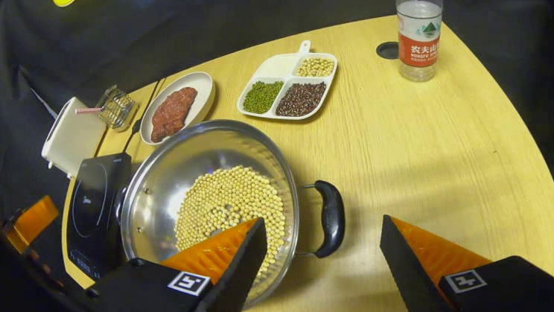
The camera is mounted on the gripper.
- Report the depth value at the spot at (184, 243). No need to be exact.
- 328 mm.
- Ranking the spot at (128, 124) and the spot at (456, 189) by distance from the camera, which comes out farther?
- The spot at (128, 124).
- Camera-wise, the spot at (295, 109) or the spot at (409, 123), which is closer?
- The spot at (409, 123).
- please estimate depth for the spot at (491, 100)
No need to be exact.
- 234 mm.
